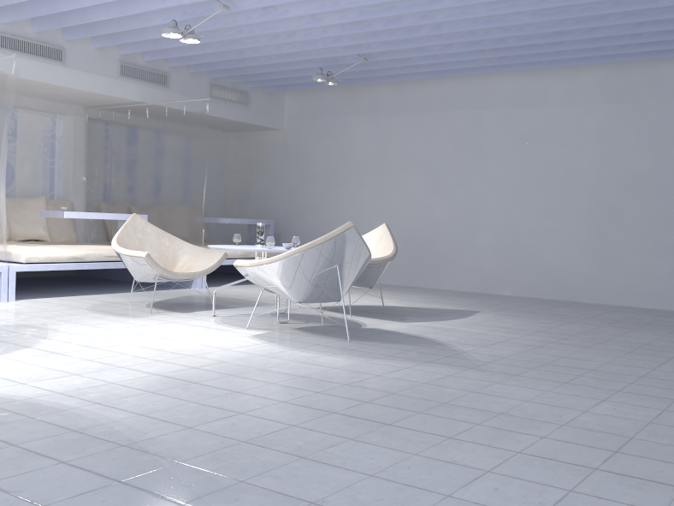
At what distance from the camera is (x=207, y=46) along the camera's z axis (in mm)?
7837

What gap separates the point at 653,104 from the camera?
7824 mm

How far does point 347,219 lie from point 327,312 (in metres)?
3.80

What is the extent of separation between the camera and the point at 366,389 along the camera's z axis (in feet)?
11.2

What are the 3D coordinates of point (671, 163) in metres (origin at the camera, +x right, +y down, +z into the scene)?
(3.38, -0.91, 7.74)

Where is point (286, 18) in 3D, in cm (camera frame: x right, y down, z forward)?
(-46, -211, 681)

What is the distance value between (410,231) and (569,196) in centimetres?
199

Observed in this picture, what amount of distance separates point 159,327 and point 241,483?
305cm

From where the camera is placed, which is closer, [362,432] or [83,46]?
[362,432]

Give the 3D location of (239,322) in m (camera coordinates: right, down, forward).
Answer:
(-0.71, 0.50, 5.45)

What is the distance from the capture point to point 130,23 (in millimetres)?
6945

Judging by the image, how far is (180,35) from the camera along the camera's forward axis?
20.7 ft

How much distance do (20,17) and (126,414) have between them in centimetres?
519

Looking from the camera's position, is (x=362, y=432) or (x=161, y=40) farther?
(x=161, y=40)

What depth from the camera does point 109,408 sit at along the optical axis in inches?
113

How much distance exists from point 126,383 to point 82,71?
5.32 m

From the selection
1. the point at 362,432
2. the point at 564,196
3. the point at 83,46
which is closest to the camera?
the point at 362,432

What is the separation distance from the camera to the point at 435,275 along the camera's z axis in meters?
9.22

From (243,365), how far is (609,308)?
4.95 meters

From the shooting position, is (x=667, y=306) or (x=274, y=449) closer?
(x=274, y=449)

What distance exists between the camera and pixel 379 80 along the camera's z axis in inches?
359

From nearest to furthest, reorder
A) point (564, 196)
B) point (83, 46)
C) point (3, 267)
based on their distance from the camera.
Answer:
point (3, 267)
point (83, 46)
point (564, 196)

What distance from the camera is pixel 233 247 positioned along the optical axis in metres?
5.44
